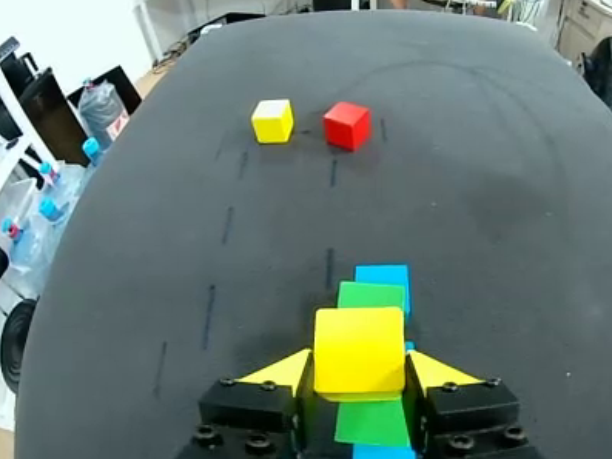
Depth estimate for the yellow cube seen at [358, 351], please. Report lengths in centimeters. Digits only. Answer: 10.1
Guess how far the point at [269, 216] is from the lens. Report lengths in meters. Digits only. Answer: 0.257
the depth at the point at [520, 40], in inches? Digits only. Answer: 16.1
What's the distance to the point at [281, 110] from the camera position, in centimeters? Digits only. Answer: 28.6
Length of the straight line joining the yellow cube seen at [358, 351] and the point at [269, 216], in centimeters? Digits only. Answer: 17.0
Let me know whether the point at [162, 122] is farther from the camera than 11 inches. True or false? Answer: True.
